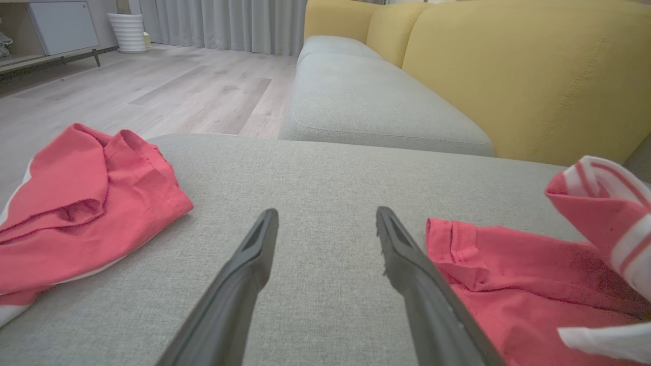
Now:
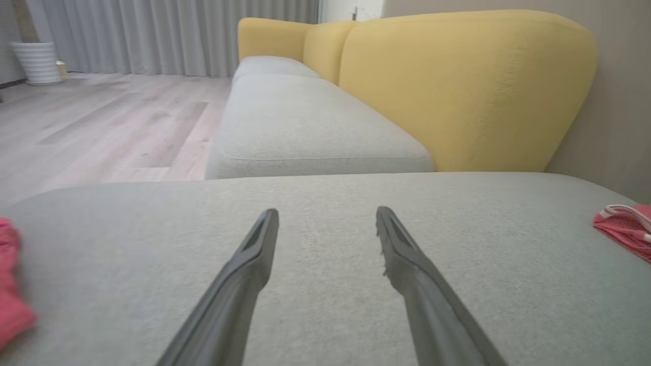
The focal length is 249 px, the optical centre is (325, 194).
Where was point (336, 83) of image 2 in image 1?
[400, 66]
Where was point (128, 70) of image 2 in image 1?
[202, 44]
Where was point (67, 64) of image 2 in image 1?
[151, 35]
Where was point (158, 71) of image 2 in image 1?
[228, 46]
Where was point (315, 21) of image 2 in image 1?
[383, 2]
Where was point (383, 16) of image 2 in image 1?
[458, 0]
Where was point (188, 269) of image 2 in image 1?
[289, 195]
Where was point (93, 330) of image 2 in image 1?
[230, 221]
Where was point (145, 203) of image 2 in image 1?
[247, 149]
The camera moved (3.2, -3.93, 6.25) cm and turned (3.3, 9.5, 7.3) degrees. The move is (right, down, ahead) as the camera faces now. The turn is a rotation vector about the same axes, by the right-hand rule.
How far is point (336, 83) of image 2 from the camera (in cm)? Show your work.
Same point in image 1: (400, 66)
Lens distortion: small
Without the rotation = (400, 66) rotated by (-3.3, -9.5, -7.3) degrees = (341, 82)
Disparity in x = 341 - 336 = 5 px, too small to triangulate
Depth by eye ≈ 153.8 cm
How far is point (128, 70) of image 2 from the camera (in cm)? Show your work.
Same point in image 1: (202, 44)
Lens distortion: too large to triangulate
Depth by eye ≈ 294.3 cm
